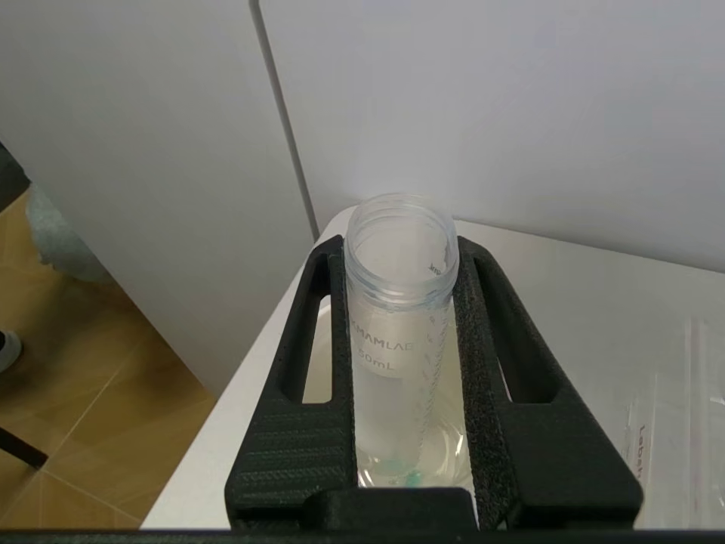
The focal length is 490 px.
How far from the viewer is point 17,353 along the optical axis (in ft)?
4.101

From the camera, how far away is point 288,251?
1.534 ft

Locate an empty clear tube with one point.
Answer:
(400, 318)

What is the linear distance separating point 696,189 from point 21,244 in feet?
5.864

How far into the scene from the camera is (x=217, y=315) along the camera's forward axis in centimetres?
68.3

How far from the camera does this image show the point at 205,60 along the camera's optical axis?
0.321 metres

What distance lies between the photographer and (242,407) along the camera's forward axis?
273 mm

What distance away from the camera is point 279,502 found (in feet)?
0.215

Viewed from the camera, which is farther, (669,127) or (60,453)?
(60,453)

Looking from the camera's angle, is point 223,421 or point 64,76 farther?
point 64,76

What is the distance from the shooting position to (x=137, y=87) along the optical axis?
0.374 m

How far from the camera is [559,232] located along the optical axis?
0.321 meters

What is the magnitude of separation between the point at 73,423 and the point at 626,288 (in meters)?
1.205

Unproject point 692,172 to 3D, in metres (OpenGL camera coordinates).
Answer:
(0.173, 0.052, -0.255)

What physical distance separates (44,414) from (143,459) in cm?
31.6

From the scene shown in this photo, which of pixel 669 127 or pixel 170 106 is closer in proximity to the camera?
pixel 669 127

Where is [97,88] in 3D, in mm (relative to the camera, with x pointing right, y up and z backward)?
(-217, 151, -393)

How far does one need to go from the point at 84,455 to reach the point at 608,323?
3.718 ft
